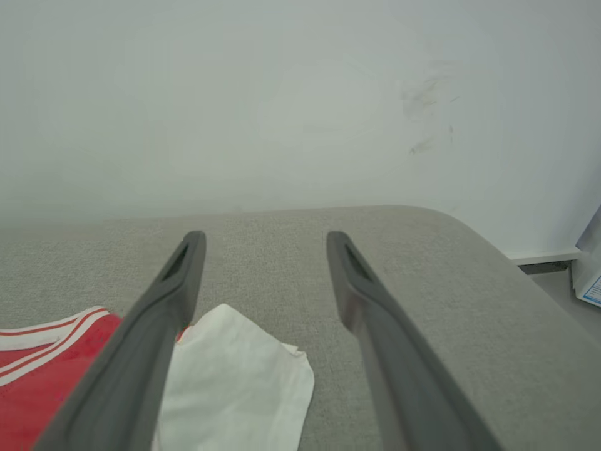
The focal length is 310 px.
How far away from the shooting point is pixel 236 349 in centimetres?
20.2

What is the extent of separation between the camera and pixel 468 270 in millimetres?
343

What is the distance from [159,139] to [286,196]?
0.25 meters

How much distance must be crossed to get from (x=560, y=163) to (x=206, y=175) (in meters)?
0.74

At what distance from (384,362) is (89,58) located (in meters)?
0.54

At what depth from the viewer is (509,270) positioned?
35.7cm

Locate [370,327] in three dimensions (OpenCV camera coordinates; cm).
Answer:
(1.7, 2.5, 7.8)

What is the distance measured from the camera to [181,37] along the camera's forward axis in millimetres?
417

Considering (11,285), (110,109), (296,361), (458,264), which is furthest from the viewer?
(110,109)

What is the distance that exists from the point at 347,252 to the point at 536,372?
24.1 centimetres

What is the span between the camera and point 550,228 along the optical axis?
0.81 meters

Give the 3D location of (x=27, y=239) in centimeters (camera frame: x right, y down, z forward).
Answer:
(-33.1, 1.7, 32.7)

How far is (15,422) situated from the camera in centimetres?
16.5

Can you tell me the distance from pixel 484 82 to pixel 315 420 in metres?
0.61

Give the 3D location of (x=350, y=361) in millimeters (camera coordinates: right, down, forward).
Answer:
(36, 101, 233)

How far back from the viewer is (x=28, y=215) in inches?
19.75

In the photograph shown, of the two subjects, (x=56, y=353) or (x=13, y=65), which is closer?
(x=56, y=353)

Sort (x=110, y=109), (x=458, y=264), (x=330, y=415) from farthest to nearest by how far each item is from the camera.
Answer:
1. (x=110, y=109)
2. (x=458, y=264)
3. (x=330, y=415)

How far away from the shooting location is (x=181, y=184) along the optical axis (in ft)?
1.76

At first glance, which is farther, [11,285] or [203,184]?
[203,184]

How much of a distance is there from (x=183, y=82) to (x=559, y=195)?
840mm

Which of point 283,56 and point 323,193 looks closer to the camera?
point 283,56

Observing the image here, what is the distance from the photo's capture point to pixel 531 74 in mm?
578
